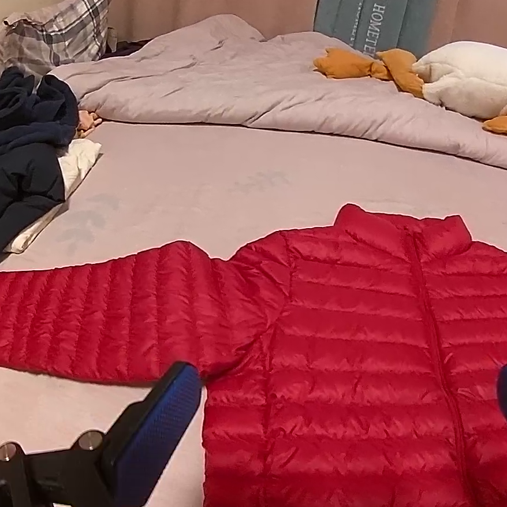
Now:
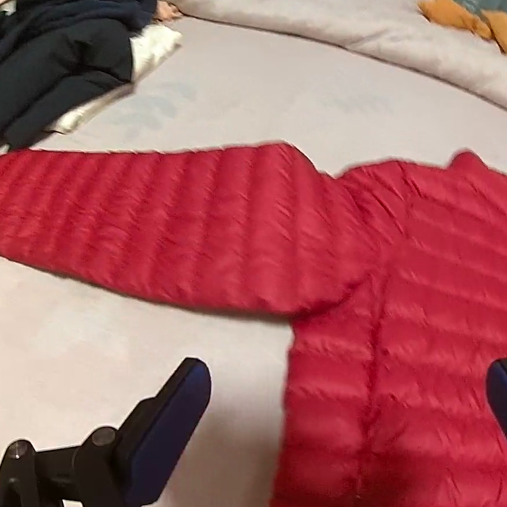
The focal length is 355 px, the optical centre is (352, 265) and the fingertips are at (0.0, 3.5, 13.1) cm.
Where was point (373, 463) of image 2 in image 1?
[273, 484]
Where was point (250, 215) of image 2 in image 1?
[160, 306]
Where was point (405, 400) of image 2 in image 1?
[293, 431]
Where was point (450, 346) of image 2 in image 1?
[332, 383]
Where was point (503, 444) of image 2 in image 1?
[393, 458]
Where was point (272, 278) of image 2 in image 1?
[180, 353]
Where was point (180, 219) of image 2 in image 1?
[112, 318]
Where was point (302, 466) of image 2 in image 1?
[220, 491]
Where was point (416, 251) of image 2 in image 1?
[299, 309]
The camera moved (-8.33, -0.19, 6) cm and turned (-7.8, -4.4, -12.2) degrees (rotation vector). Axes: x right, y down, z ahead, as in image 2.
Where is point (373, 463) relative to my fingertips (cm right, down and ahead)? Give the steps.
Same point in image 1: (273, 484)
Lens distortion: too large to triangulate
Depth: about 19.0 cm
Right of the camera: about 1.2 cm
Down from the camera: about 12.0 cm
From the fingertips = (right, down, depth) - fingertips = (1.2, 12.0, 19.0) - (0.0, 3.5, 13.1) = (1.2, 8.5, 5.9) cm
Between the fingers? no
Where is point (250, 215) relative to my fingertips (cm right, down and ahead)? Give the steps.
Same point in image 1: (160, 306)
Lens distortion: too large to triangulate
Depth: about 25.3 cm
Right of the camera: about -7.5 cm
Down from the camera: about -3.7 cm
From the fingertips = (right, down, depth) - fingertips = (-7.5, -3.7, 25.3) - (0.0, 3.5, 13.1) = (-7.5, -7.2, 12.2) cm
Between the fingers? no
